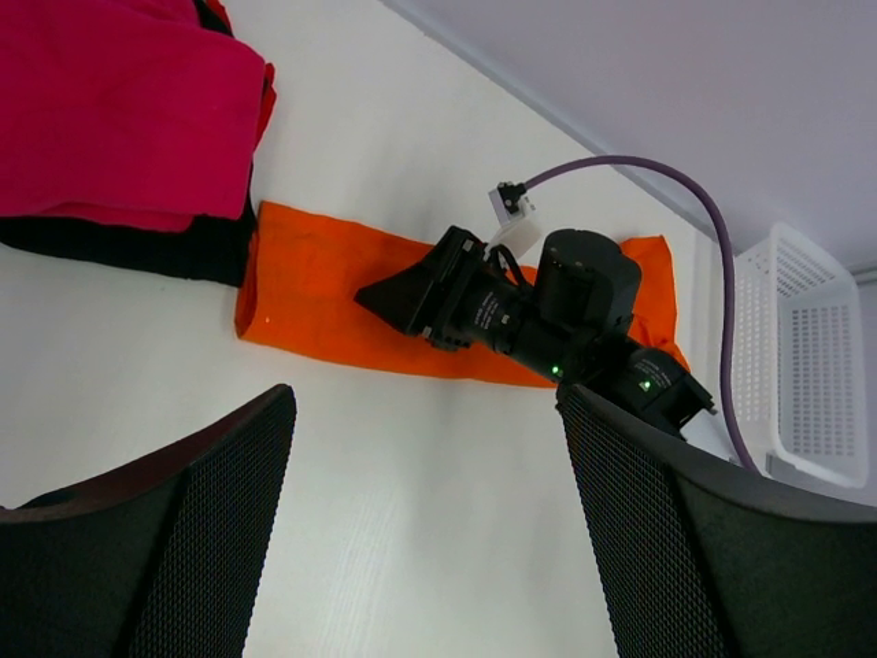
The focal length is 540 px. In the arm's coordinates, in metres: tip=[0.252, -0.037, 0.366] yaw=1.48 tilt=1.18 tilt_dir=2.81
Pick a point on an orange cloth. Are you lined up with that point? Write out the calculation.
Orange cloth: at (311, 261)
Spot straight below the gripper: (220, 440)
Gap right in the picture ≈ 0.062 m
Gap up in the picture ≈ 0.165 m
Picture right, in the arm's axes = (cos(yaw), sin(yaw)) = (cos(1.48), sin(1.48)) = (0.091, 0.996)
Picture up, in the arm's axes = (-sin(yaw), cos(yaw)) = (-0.996, 0.091)
Move = gap right × picture right + gap up × picture up = 0.062 × (0.091, 0.996) + 0.165 × (-0.996, 0.091) = (-0.159, 0.077) m
Target = tip + move = (0.252, -0.037) + (-0.159, 0.077) = (0.093, 0.040) m
Length of the move = √((-0.159)² + 0.077²) = 0.177 m
Lined up (within 0.02 m)? 0.177 ≥ 0.02, so no
